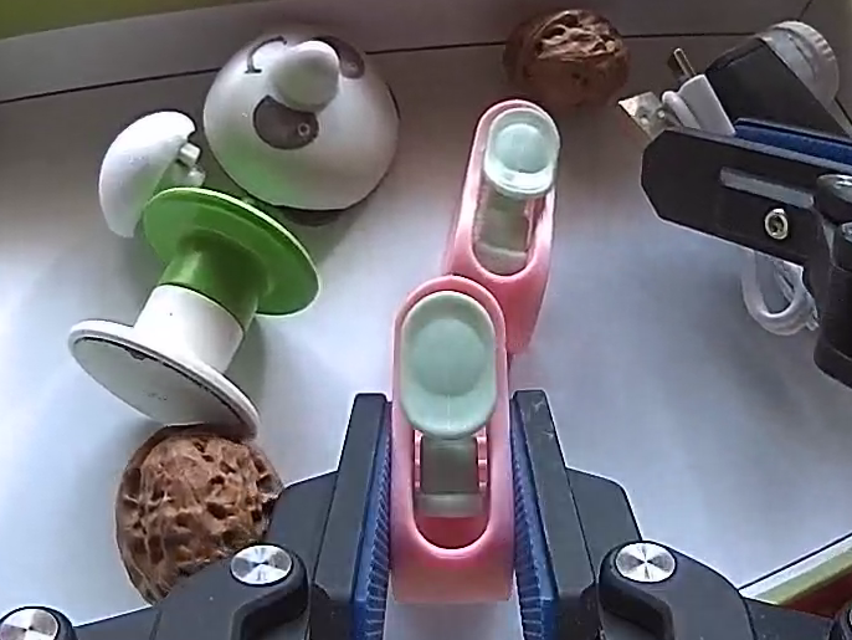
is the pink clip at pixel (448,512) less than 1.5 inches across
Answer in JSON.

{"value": true}

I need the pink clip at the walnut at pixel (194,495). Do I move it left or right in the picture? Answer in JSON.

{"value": "left"}

